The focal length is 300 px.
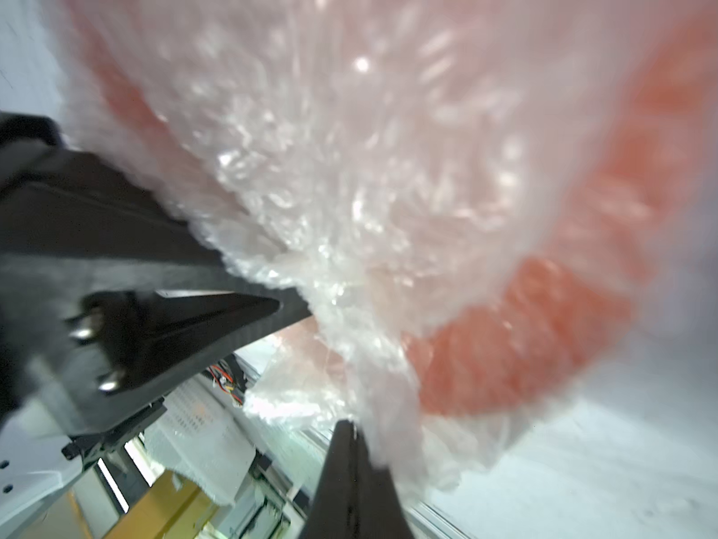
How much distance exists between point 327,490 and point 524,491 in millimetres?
99

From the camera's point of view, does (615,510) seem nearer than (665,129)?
No

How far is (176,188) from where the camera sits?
0.069 meters

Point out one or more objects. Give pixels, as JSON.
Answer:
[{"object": "wrap", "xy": [508, 335]}]

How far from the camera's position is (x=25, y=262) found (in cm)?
6.1

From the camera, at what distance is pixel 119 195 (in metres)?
0.068

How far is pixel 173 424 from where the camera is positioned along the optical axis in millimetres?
663

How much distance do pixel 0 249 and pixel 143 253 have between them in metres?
0.024

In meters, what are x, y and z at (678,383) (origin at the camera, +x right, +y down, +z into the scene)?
(0.066, 0.022, 0.064)

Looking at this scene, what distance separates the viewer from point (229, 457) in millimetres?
696

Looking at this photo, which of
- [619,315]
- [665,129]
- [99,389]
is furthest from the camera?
[99,389]

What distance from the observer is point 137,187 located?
72 mm

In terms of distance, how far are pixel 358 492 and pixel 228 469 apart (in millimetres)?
793

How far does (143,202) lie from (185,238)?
1.2 cm

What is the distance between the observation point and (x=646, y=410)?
0.071 metres

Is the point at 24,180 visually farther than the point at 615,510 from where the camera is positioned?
No

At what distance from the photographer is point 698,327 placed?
0.056 meters

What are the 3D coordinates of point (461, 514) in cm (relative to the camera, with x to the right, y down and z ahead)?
(6.0, 13.4, 18.0)
